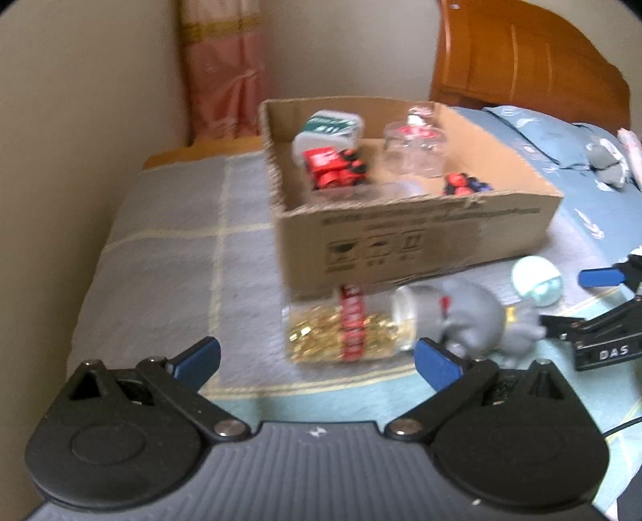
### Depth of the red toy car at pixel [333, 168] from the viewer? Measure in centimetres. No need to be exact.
25

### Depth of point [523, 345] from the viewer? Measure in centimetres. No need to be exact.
16

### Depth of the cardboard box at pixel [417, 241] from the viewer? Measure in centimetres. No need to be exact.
19

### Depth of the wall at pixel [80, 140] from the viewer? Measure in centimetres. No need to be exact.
26

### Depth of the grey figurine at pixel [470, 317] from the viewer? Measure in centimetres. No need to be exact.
16

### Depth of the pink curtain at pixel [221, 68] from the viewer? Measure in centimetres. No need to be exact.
67

